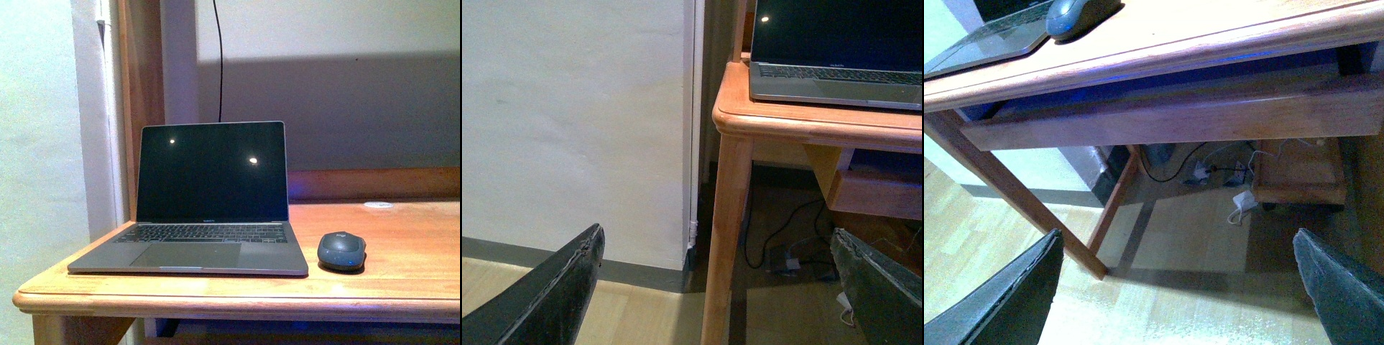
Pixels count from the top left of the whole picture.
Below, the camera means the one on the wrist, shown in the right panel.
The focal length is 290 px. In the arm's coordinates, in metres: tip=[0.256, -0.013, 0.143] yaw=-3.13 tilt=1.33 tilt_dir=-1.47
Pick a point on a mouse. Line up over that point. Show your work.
Mouse: pixel (1079, 14)
Where the gripper would land: (1186, 261)
Offset right in the image ≈ -0.089 m
Offset up in the image ≈ 0.278 m
Image right, in the arm's axes = (cos(yaw), sin(yaw)) = (cos(-3.13), sin(-3.13)) = (-1.000, -0.012)
Image up, in the arm's axes = (-sin(yaw), cos(yaw)) = (0.012, -1.000)
Move = offset right × image right + offset up × image up = -0.089 × (-1.000, -0.012) + 0.278 × (0.012, -1.000) = (0.092, -0.277) m
Target = tip + move = (0.256, -0.013) + (0.092, -0.277) = (0.348, -0.290) m
Length of the move = √(0.092² + (-0.277)²) = 0.292 m
Lined up to begin with (within 0.02 m)? 0.292 ≥ 0.02, so no
